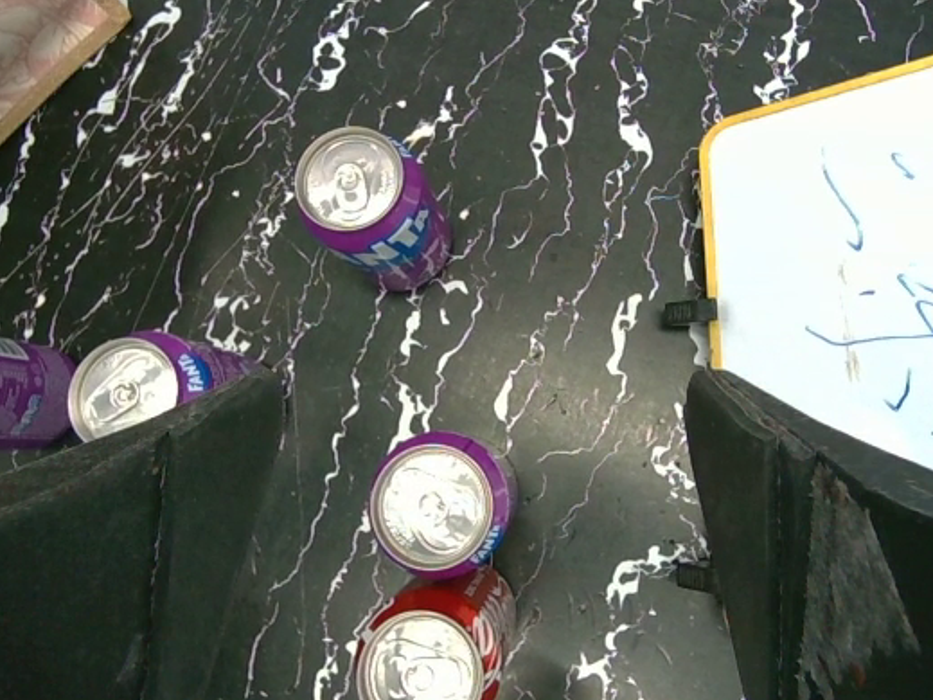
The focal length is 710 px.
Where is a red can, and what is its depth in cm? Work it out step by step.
Location: (432, 654)
Edge pixels: (360, 646), (507, 646)
Size in pixels = 507 - 360 = 147 px
Real size: about 6.5 cm
Depth = focal length * real size / size in pixels = 710 * 6.5 / 147 = 31.4 cm
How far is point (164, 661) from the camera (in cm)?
9.5
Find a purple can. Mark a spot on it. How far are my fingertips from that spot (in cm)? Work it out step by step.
Where the fingertips would meet: at (484, 381), depth: about 14.9 cm
Purple can: at (367, 200), depth: about 34.2 cm
Ahead = object depth - fingertip depth = 34.2 - 14.9 = 19.3 cm
Right of the fingertips: about -6.7 cm
Down from the fingertips: about -6.6 cm
Distance = sqrt(ahead^2 + right^2 + down^2) = sqrt(19.3^2 + (-6.7)^2 + (-6.6)^2) = 21.5 cm
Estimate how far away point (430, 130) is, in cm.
47.2
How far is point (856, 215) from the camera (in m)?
0.365
